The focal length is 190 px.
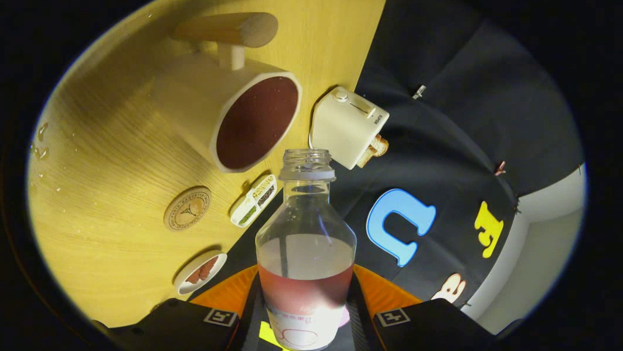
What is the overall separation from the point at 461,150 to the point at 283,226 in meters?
1.19

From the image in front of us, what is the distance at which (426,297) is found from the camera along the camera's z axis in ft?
1.93

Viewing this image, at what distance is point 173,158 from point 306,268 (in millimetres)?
207

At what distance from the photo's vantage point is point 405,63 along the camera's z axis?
753 mm

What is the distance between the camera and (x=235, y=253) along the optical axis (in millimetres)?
631

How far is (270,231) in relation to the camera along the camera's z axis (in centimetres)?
10.0

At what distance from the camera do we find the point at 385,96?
36.47 inches

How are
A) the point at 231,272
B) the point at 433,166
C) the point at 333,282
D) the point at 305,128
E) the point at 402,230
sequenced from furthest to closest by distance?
the point at 433,166
the point at 402,230
the point at 231,272
the point at 305,128
the point at 333,282

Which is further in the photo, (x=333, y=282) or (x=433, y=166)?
(x=433, y=166)

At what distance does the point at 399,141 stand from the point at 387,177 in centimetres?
23.2

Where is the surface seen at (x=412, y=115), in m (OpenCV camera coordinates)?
(0.547, -0.383, 0.905)

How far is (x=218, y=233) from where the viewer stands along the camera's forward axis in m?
0.43

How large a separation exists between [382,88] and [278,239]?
1.11 m

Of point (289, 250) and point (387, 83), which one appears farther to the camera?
point (387, 83)

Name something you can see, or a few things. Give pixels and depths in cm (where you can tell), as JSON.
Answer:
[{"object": "bottle", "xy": [306, 246], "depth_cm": 9.1}, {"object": "cup", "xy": [235, 117]}, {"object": "worktop", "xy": [105, 164]}, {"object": "coaster", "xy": [187, 208], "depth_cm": 26.1}]

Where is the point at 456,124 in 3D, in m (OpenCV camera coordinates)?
(0.832, -0.357, 0.845)

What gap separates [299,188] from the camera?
0.10 metres

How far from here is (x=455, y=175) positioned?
80.2 cm
